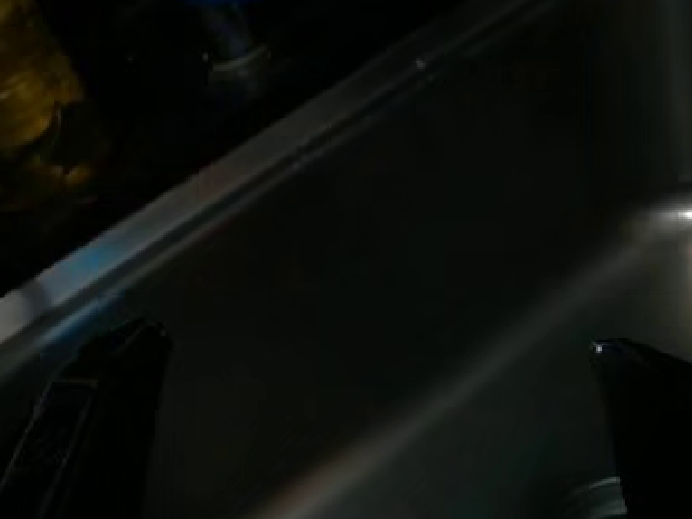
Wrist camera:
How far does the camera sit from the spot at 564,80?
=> 0.409 m
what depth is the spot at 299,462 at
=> 0.417 m
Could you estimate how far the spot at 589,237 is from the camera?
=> 0.454 m
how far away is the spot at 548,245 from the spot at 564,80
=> 0.098 m
